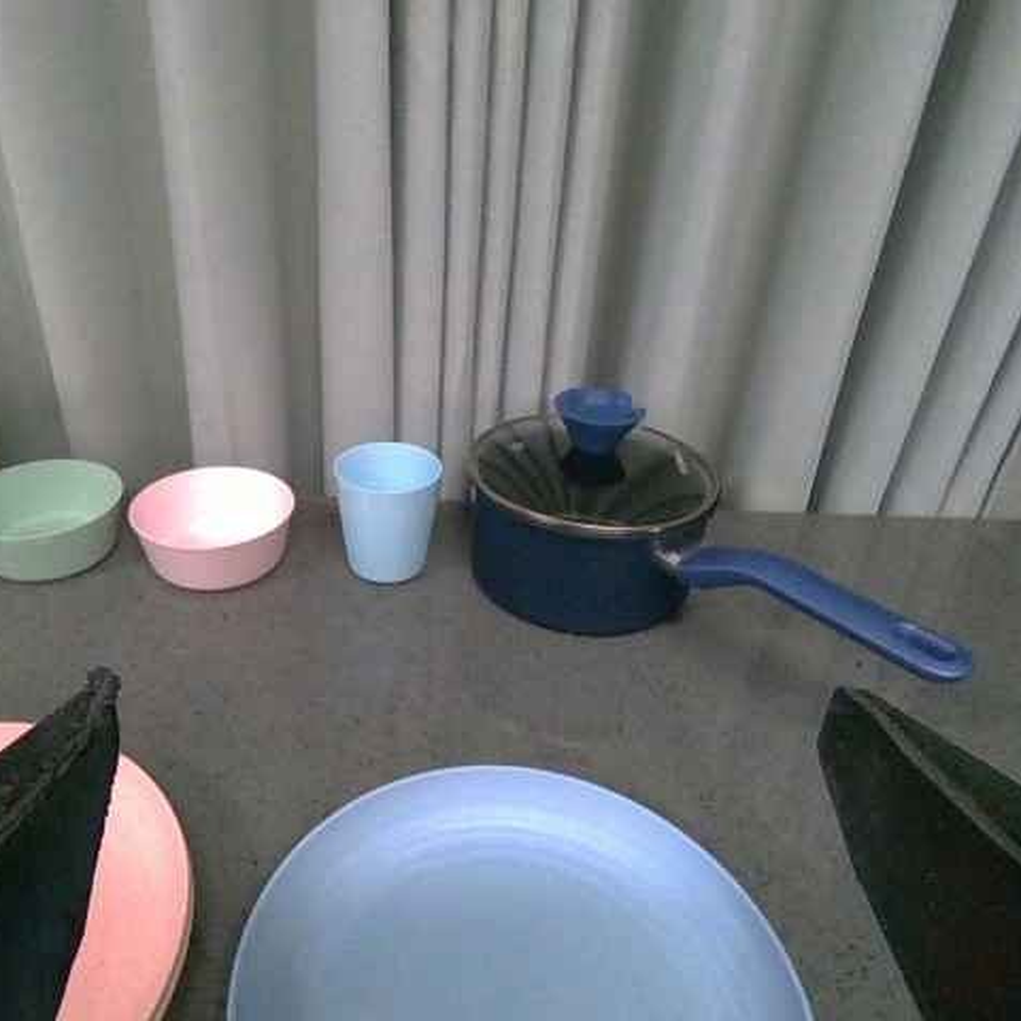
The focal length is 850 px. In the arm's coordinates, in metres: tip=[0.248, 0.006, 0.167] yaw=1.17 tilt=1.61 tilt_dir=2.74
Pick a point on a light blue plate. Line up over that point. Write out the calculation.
Light blue plate: at (517, 905)
Spot straight below the gripper: below the picture
Offset right in the picture: about 0.043 m
Offset up in the picture: about 0.178 m
Picture right, in the arm's axes = (cos(yaw), sin(yaw)) = (cos(1.17), sin(1.17)) = (0.390, 0.921)
Picture up, in the arm's axes = (-sin(yaw), cos(yaw)) = (-0.921, 0.390)
Move = offset right * picture right + offset up * picture up = 0.043 * (0.390, 0.921) + 0.178 * (-0.921, 0.390) = (-0.147, 0.109) m
New position = tip + move = (0.248, 0.006) + (-0.147, 0.109) = (0.101, 0.115) m
Distance to move = sqrt((-0.147)^2 + 0.109^2) = 0.183 m
Lined up before the move (within 0.02 m)? 0.183 >= 0.02, so no
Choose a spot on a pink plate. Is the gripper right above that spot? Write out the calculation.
Pink plate: at (147, 851)
Spot straight below the gripper: below the picture
Offset right in the picture: about -0.121 m
Offset up in the picture: about 0.184 m
Picture right, in the arm's axes = (cos(yaw), sin(yaw)) = (cos(1.17), sin(1.17)) = (0.390, 0.921)
Picture up, in the arm's axes = (-sin(yaw), cos(yaw)) = (-0.921, 0.390)
Move = offset right * picture right + offset up * picture up = -0.121 * (0.390, 0.921) + 0.184 * (-0.921, 0.390) = (-0.217, -0.040) m
New position = tip + move = (0.248, 0.006) + (-0.217, -0.040) = (0.031, -0.034) m
Distance to move = sqrt((-0.217)^2 + (-0.040)^2) = 0.221 m
Lined up (within 0.02 m)? 0.221 >= 0.02, so no
